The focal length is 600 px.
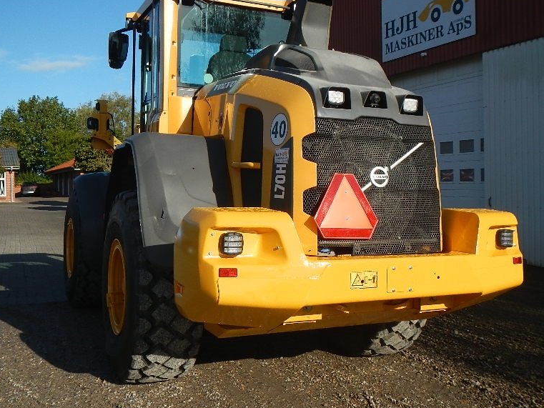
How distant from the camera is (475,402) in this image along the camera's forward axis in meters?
3.64

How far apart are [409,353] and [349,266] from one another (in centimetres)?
181

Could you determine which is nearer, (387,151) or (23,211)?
(387,151)

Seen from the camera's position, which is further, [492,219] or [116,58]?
[116,58]

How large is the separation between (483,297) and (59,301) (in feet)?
15.7

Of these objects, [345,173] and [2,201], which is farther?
[2,201]

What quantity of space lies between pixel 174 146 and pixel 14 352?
7.19 feet

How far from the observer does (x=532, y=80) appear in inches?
385

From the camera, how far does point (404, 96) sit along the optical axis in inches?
151

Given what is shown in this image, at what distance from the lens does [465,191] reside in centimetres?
1124

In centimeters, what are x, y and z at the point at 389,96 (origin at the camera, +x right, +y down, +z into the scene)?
(74, -68, 378)

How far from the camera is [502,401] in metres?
3.66

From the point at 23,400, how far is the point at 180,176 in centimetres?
166

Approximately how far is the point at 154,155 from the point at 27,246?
10.6 meters

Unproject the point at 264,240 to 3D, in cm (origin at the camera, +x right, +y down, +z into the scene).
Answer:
(-4, 19, 316)

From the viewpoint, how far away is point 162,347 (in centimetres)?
373

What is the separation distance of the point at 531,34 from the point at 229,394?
8.54 meters

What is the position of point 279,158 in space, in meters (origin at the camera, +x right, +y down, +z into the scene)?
(0.05, -0.27, 3.60)

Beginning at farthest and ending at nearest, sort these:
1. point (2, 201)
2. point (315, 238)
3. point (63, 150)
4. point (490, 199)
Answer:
point (63, 150) → point (2, 201) → point (490, 199) → point (315, 238)

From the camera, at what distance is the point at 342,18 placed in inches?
594

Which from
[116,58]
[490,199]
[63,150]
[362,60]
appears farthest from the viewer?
[63,150]

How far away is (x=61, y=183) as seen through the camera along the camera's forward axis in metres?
65.1

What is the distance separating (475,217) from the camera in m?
3.79
